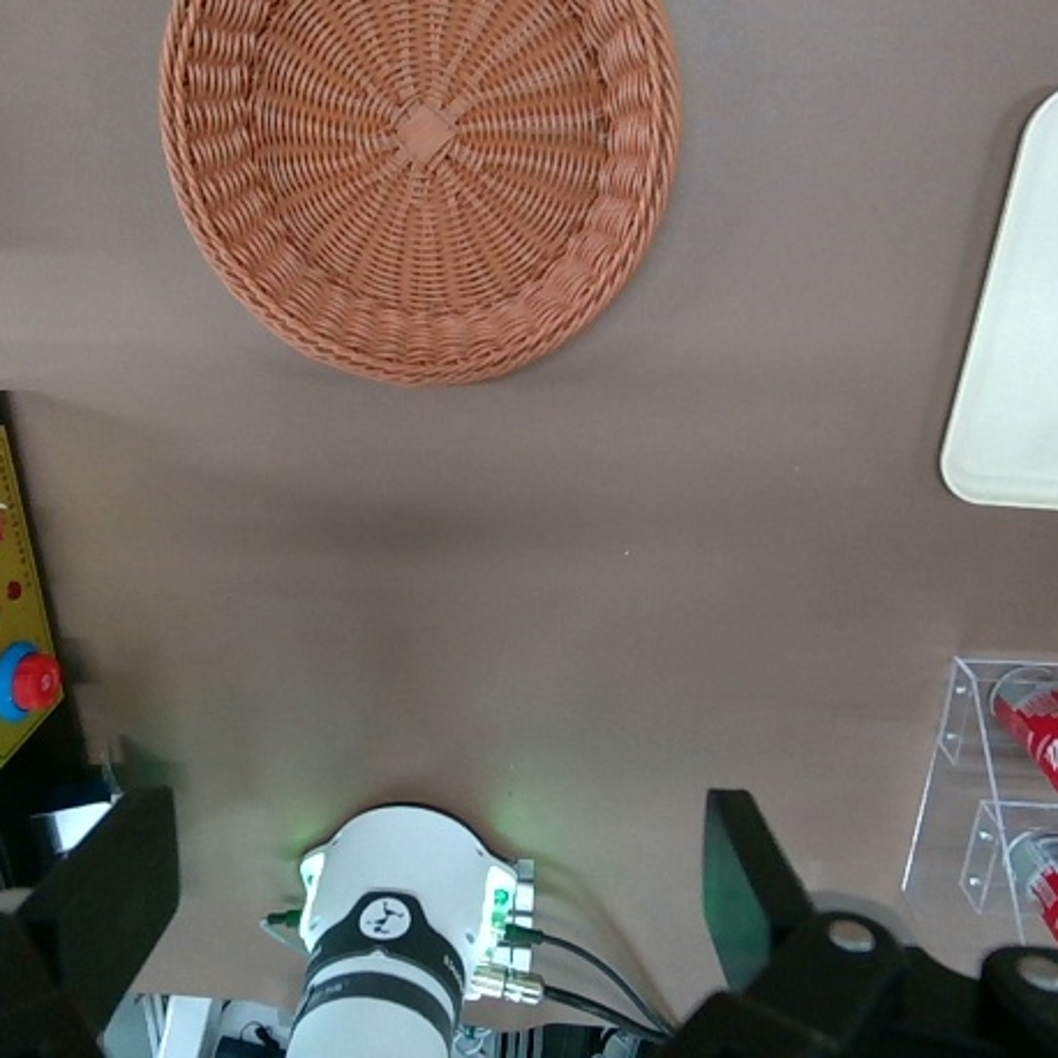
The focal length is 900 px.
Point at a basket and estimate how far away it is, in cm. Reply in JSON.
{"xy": [423, 139], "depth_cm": 54.5}
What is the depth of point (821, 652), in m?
0.68
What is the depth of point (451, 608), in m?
0.68
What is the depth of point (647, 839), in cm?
75.6
